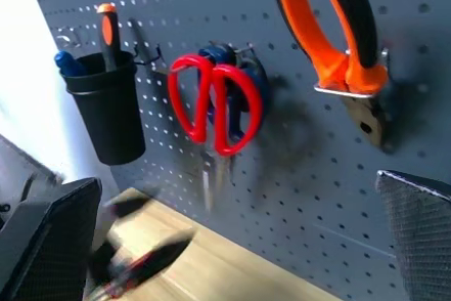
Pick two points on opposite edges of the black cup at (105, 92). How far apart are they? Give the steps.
True span ≈ 13.2 cm
Edges: (94, 54), (127, 162)
Span in pixels = √((127 − 94)² + (162 − 54)²) = 113 px
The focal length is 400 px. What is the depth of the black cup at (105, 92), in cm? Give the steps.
Depth = focal length × true span ÷ span in pixels = 400 × 13.2 ÷ 113 = 46.7 cm
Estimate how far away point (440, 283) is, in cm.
7.9
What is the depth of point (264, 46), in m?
0.338
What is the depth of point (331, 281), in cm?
44.3
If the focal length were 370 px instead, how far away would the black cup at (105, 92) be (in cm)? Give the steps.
Depth = focal length × true span ÷ span in pixels = 370 × 13.2 ÷ 113 = 43.2 cm
